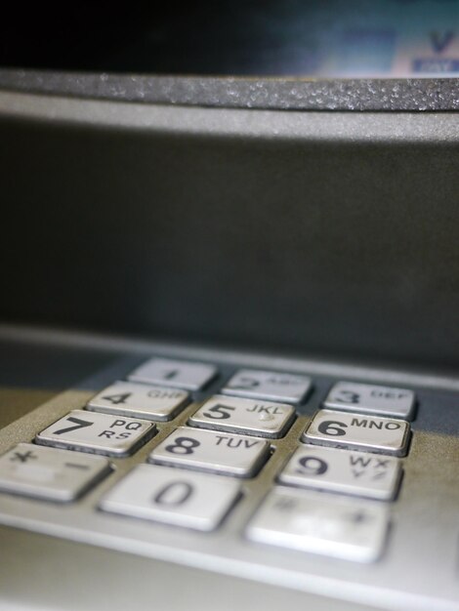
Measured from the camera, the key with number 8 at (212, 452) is 6.3 inches away.
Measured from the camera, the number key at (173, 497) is 5.8 inches away.
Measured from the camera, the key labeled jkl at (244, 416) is 6.8 inches away.
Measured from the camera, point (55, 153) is 7.7 inches away.
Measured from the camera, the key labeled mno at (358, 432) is 6.5 inches away.
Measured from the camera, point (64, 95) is 7.4 inches away.
